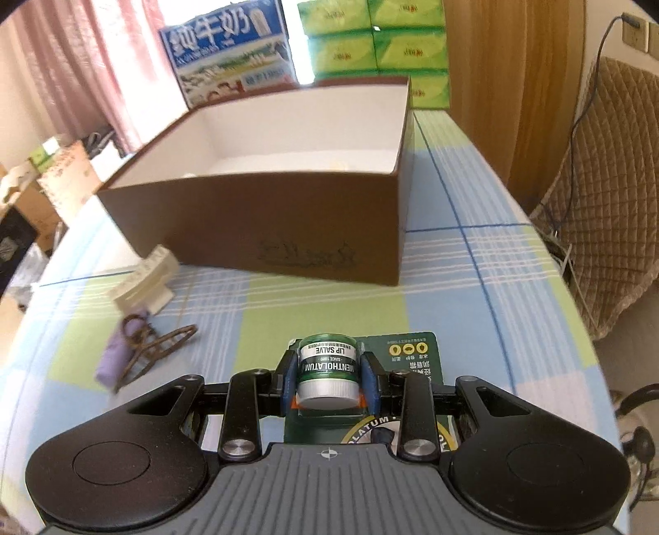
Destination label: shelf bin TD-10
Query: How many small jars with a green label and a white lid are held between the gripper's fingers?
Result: One
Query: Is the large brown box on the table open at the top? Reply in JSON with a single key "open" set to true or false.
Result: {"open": true}
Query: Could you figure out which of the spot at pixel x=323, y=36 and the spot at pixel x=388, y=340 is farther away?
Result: The spot at pixel x=323, y=36
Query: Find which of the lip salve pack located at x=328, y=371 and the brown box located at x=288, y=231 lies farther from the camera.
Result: The brown box
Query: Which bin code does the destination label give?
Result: TD-10
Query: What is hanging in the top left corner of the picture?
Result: A pink curtain
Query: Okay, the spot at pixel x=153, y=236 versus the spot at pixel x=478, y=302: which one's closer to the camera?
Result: The spot at pixel x=478, y=302
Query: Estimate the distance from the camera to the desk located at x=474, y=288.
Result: Around 260mm
